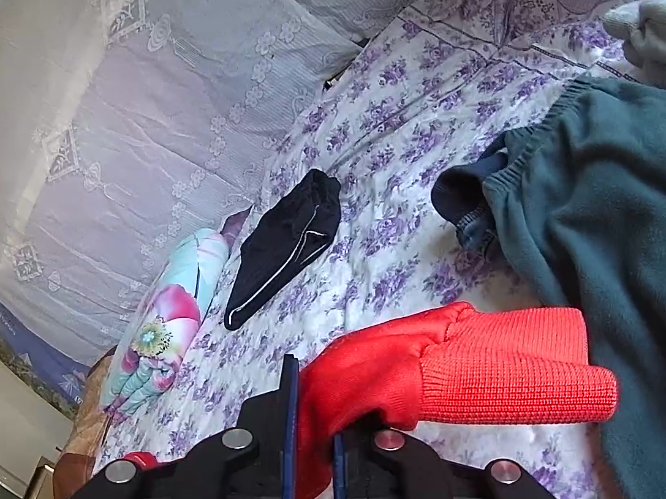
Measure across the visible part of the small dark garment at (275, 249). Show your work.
True size ≈ 27.1 cm
Edge pixels: (230, 293), (340, 188)
Size in the image = √((340 − 230)² + (293 − 188)²) = 152 px
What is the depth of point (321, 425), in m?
0.088
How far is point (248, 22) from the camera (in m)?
0.629
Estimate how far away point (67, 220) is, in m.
0.961
